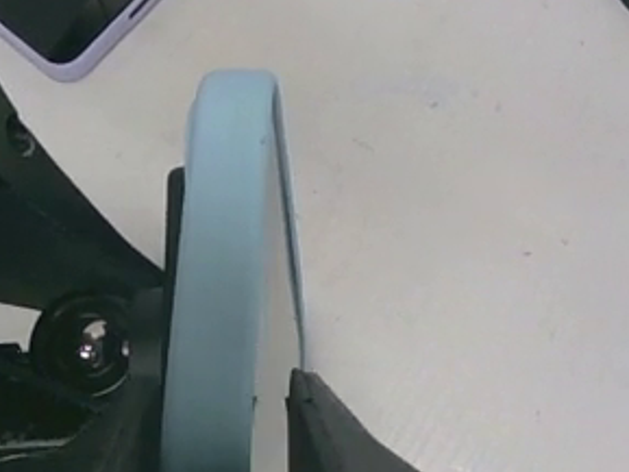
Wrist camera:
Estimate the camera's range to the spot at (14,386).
160 mm
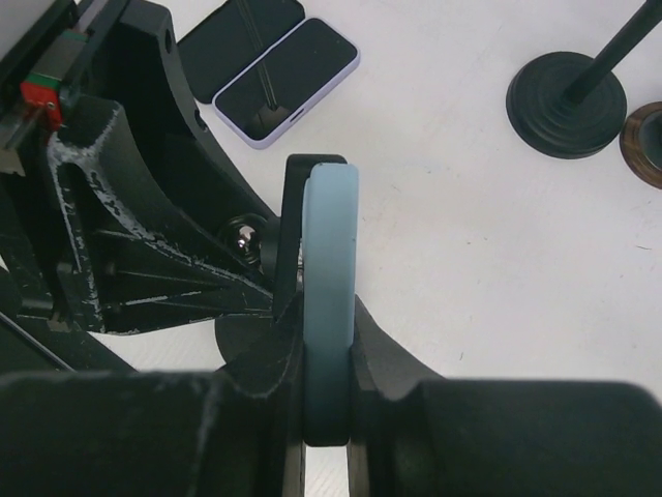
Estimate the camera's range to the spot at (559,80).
390 mm
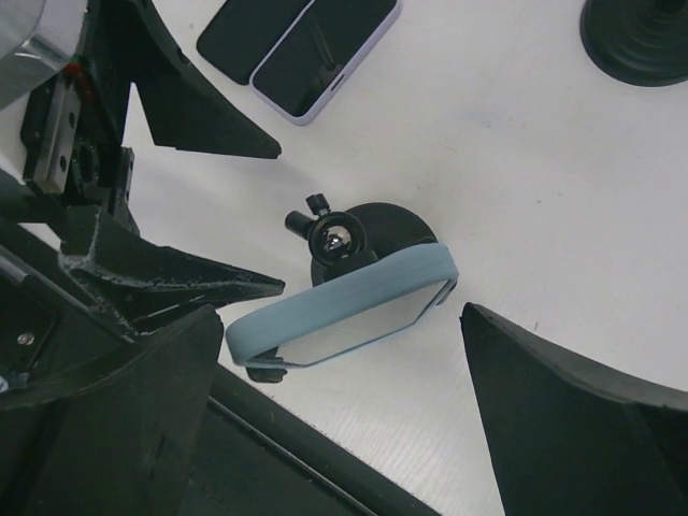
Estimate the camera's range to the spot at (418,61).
377 mm
